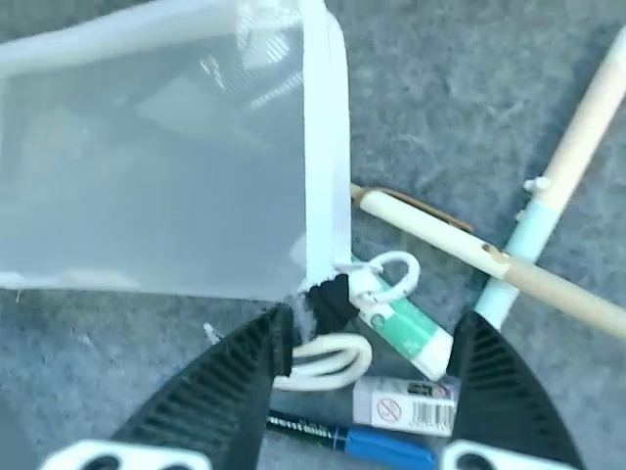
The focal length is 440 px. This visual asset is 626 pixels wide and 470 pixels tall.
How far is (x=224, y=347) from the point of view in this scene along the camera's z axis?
0.355 feet

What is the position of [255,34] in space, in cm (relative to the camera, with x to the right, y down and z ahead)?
(-3.1, -9.0, 19.8)

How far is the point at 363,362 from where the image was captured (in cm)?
18.7

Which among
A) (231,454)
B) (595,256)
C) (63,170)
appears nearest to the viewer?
(231,454)

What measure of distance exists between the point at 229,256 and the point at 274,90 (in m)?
0.080

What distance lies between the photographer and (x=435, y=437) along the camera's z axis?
7.86 inches

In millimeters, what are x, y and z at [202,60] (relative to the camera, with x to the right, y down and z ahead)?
(-57, -82, 207)

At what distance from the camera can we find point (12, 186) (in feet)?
0.851

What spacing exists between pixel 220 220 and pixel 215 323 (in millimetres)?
56

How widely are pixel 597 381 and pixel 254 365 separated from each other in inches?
5.90

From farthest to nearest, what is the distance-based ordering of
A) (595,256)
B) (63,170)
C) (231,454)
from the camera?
(63,170) > (595,256) > (231,454)

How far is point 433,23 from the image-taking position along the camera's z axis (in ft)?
0.604

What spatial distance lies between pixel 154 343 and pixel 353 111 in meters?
0.164

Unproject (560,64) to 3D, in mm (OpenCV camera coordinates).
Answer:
(91, -66, 171)

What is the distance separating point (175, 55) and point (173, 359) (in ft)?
0.516

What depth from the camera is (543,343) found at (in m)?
0.183

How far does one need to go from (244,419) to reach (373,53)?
0.523 ft

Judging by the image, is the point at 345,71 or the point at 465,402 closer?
the point at 465,402

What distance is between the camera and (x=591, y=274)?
6.90 inches

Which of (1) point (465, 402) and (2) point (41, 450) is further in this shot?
(2) point (41, 450)

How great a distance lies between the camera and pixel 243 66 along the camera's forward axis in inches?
7.78

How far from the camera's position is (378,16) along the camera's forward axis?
7.51 inches

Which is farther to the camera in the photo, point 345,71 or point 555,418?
point 345,71
